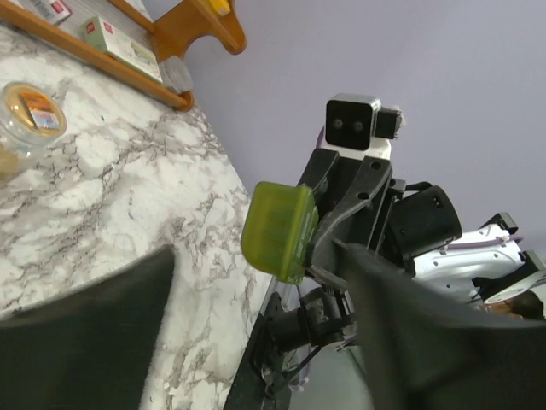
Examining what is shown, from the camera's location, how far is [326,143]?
0.302m

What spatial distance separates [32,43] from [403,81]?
0.638 meters

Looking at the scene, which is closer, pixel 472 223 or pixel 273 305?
pixel 273 305

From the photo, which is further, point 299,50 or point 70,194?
point 299,50

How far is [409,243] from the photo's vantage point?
31.4 cm

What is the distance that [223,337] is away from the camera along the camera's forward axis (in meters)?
0.455

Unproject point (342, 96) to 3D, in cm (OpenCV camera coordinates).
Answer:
(5.6, -9.6, 28.3)

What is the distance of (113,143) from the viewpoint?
420 millimetres

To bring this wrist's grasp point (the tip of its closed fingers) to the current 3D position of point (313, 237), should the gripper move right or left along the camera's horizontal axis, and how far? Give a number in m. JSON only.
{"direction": "right", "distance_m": 0.027}

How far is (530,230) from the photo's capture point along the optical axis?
75.1 cm

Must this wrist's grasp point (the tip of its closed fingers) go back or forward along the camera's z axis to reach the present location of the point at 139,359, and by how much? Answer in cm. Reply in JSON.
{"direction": "back", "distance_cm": 7.3}

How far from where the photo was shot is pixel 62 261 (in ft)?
0.948

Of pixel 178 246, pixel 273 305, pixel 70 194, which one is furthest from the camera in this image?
pixel 273 305

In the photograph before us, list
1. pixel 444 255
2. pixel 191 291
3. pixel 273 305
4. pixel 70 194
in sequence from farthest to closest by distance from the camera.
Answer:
pixel 273 305 > pixel 444 255 > pixel 70 194 > pixel 191 291

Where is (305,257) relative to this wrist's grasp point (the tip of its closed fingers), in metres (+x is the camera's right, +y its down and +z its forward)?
(0.022, 0.006, 0.023)

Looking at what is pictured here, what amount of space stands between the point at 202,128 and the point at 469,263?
0.544 m

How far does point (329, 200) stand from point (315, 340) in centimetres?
35.7

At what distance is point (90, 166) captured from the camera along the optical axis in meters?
0.365

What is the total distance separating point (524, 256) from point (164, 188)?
491 millimetres

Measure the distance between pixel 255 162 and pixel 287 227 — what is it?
66.9 centimetres

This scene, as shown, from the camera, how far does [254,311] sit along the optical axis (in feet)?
1.853

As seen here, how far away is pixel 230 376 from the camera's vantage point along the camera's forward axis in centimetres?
43.3

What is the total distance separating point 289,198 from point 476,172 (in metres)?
0.739

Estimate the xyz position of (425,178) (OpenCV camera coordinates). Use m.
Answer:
(0.336, -0.071, 0.751)

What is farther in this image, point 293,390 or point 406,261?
point 293,390

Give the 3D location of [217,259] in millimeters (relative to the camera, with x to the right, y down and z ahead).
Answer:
(-93, 78, 527)

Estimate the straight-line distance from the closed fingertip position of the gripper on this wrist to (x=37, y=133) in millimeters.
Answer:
168
